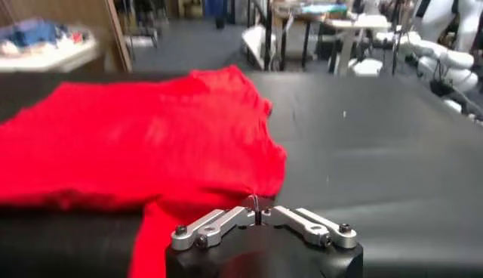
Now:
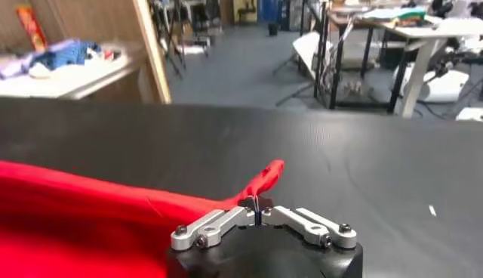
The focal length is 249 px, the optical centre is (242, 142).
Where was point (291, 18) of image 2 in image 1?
[237, 12]
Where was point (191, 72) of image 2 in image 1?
[141, 63]
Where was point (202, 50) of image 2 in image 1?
[151, 41]
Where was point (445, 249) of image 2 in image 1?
[349, 126]
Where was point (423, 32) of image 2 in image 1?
[346, 24]
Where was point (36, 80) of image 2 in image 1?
[7, 57]
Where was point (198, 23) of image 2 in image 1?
[142, 15]
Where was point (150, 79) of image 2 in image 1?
[116, 62]
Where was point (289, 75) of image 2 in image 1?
[239, 64]
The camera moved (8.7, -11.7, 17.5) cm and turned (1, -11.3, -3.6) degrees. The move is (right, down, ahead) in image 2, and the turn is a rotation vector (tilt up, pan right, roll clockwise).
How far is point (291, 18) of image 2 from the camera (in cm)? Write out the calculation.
Match in image 1: (237, 12)
Lens distortion: small
Corrected for the turn = (237, 12) rotated by (-1, 11.3, 3.6) degrees = (295, 17)
Parallax in x = 295 − 291 = 4 px, too small to triangulate
Depth by eye ≈ 559.4 cm
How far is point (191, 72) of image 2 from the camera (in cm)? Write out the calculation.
Match in image 1: (141, 63)
Lens distortion: small
Corrected for the turn = (141, 63) rotated by (-1, 11.3, 3.6) degrees = (200, 68)
Parallax in x = 200 − 191 = 9 px, too small to triangulate
Depth by eye ≈ 351.1 cm
